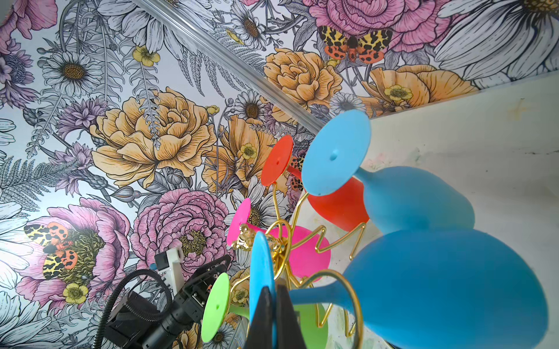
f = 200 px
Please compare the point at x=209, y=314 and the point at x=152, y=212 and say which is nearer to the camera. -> The point at x=209, y=314
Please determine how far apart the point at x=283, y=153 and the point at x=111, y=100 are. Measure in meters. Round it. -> 0.62 m
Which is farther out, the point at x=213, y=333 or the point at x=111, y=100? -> The point at x=111, y=100
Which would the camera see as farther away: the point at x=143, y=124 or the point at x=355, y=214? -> The point at x=143, y=124
